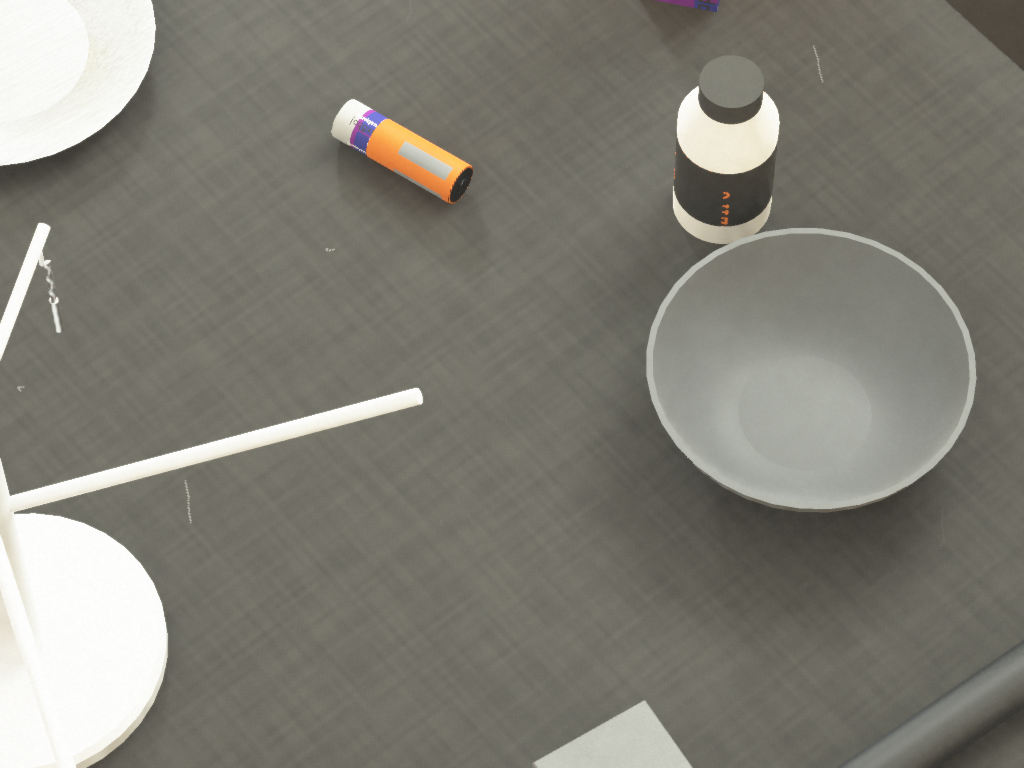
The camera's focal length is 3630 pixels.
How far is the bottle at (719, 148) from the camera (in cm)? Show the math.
Real size ≈ 4.6 cm
Edges: (676, 145), (775, 153)
Size in the image = √((775 - 676)² + (153 - 145)²) = 99 px
Depth = focal length · real size / size in the image = 3630 · 4.6 / 99 = 168.7 cm
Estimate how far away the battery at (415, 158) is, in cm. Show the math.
Real size ≈ 7.4 cm
Edges: (337, 114), (466, 188)
Size in the image = √((466 - 337)² + (188 - 114)²) = 149 px
Depth = focal length · real size / size in the image = 3630 · 7.4 / 149 = 180.3 cm
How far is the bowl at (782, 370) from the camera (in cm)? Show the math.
Real size ≈ 15.0 cm
Edges: (646, 370), (975, 370)
Size in the image = 975 - 646 = 329 px
Depth = focal length · real size / size in the image = 3630 · 15.0 / 329 = 165.5 cm
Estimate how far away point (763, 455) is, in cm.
168.2
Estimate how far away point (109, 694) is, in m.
1.61
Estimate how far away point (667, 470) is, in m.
1.68
